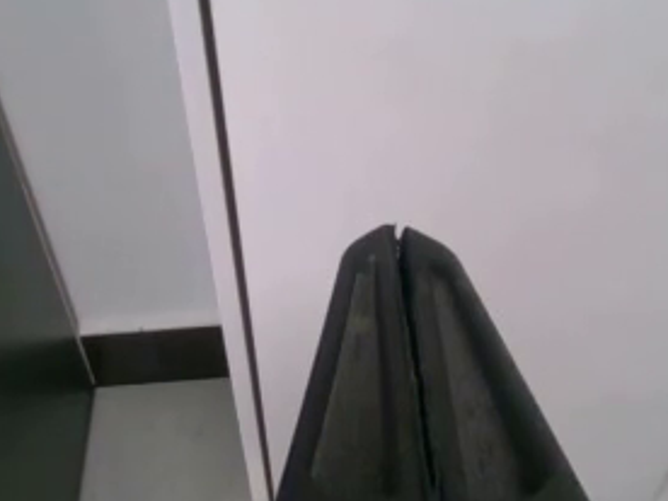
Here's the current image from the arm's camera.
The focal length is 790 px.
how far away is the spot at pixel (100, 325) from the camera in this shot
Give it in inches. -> ~30.9 inches
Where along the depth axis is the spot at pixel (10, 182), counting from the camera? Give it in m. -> ~0.622 metres
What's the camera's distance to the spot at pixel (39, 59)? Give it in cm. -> ~58.7 centimetres
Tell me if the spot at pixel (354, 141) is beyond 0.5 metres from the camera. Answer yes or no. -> no
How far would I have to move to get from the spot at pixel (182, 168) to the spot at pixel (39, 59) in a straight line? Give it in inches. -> ~5.4 inches
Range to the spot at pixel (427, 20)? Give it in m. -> ~0.260 metres
